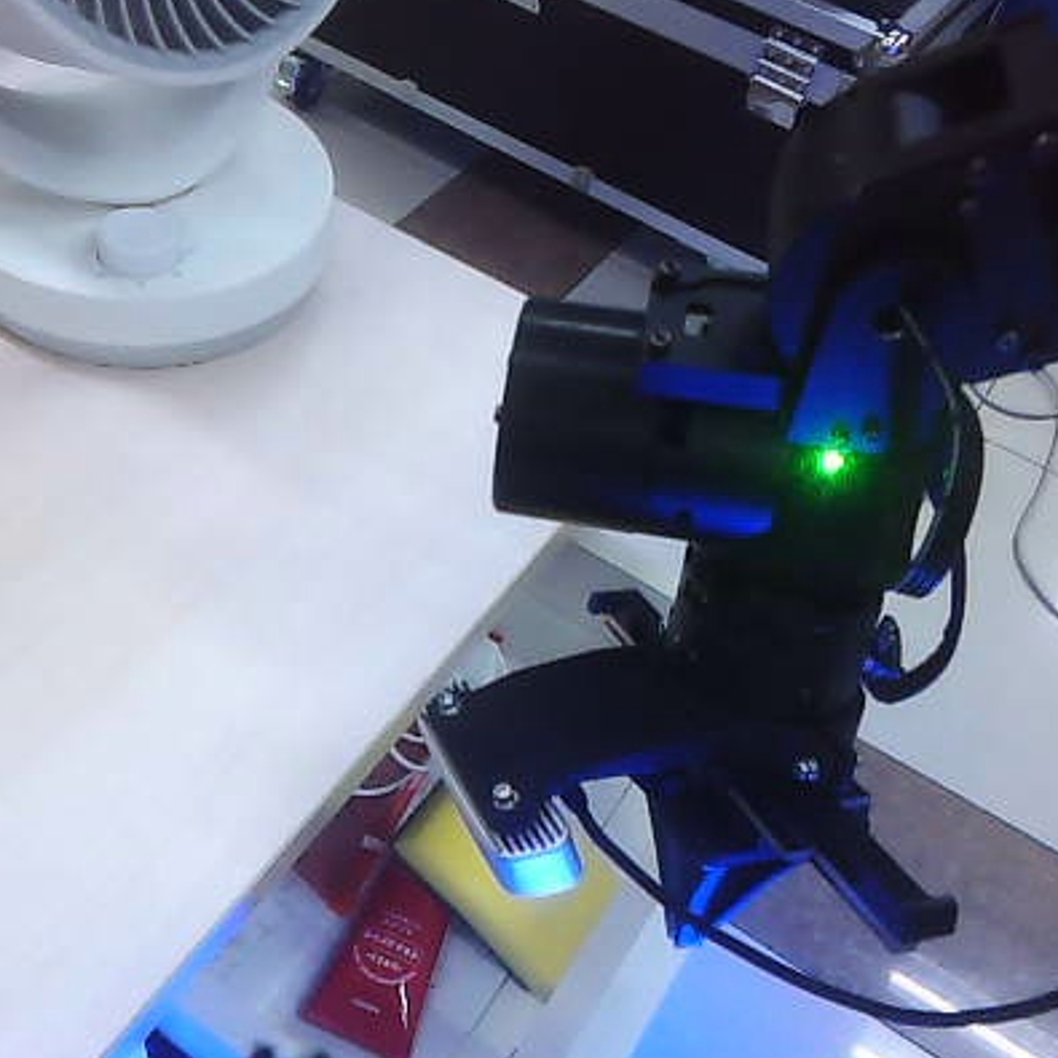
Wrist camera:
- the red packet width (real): 4.5cm
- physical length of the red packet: 8.1cm
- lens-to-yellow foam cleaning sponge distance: 59.3cm
